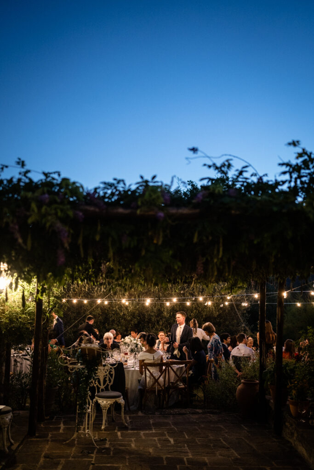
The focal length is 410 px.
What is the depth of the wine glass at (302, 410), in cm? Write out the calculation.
Edge pixels: (303, 401), (301, 421)
True size: about 26.4 cm
Size in pixels = sqrt((303 - 301)^2 + (421 - 401)^2) = 20 px
Depth = focal length * true size / size in pixels = 410 * 26.4 / 20 = 541.2 cm
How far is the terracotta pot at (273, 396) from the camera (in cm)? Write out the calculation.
Edge pixels: (283, 386), (283, 406)
True size: about 30.1 cm
Size in pixels = 406 - 386 = 20 px
Depth = focal length * true size / size in pixels = 410 * 30.1 / 20 = 617.0 cm
